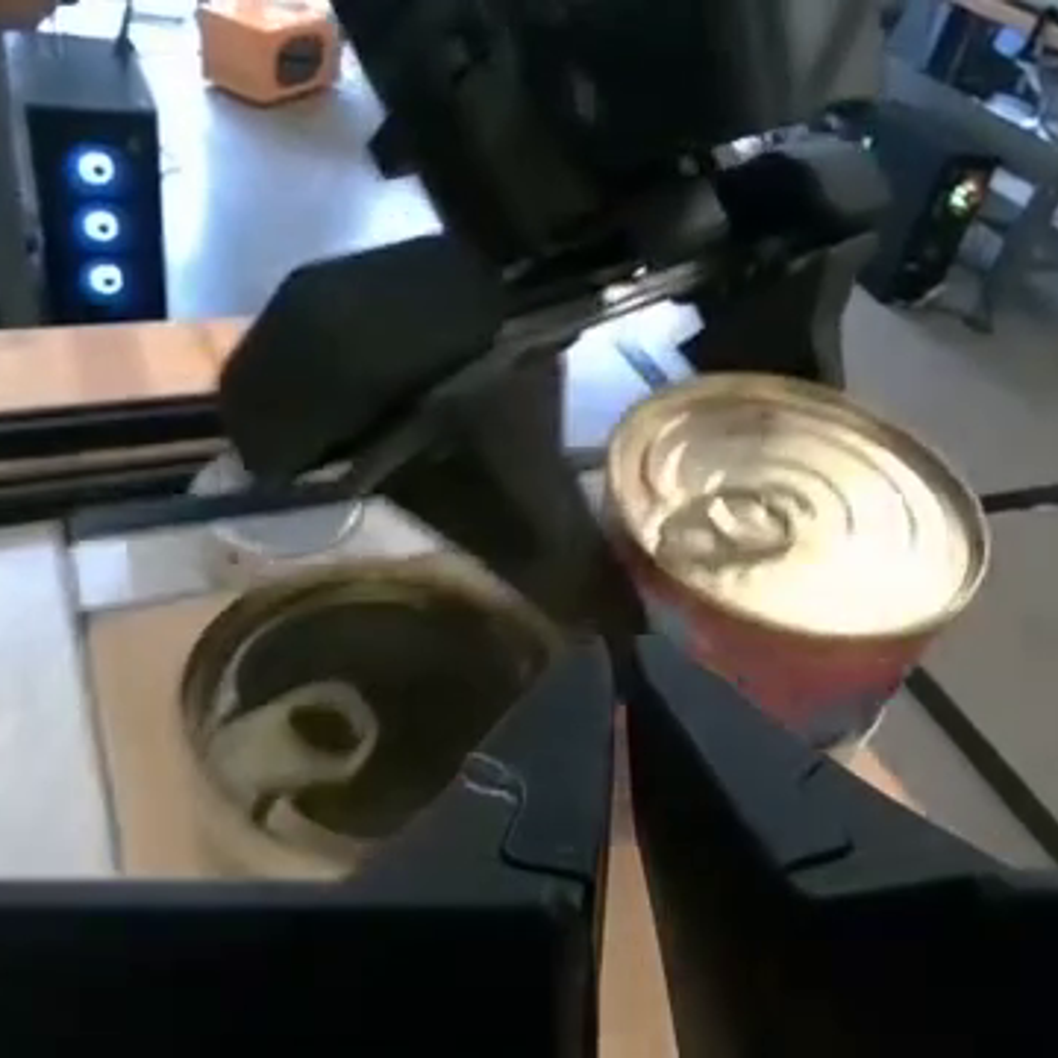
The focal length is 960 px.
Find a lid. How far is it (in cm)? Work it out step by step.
Location: (794, 509)
Endpoints: (633, 412), (958, 607)
Size in the image = √((958 - 633)² + (607 - 412)²) = 379 px
Physical size ≈ 8.4 cm
Depth = focal length · physical size / size in the image = 960 · 8.4 / 379 = 21.3 cm
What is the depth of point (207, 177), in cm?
300.6
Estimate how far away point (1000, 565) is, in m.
2.143
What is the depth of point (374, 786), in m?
0.198
